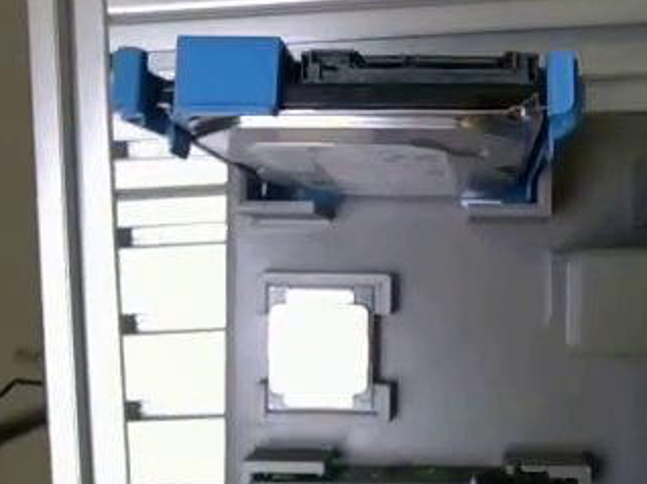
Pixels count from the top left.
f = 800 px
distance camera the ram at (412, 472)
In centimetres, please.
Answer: It's 34.2 cm away.
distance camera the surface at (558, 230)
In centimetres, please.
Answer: It's 33.7 cm away.
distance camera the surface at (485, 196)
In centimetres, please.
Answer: It's 33.2 cm away.
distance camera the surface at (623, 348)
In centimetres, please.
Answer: It's 20.1 cm away.
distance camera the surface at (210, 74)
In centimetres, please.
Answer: It's 20.8 cm away.
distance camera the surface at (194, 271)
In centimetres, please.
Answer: It's 37.5 cm away.
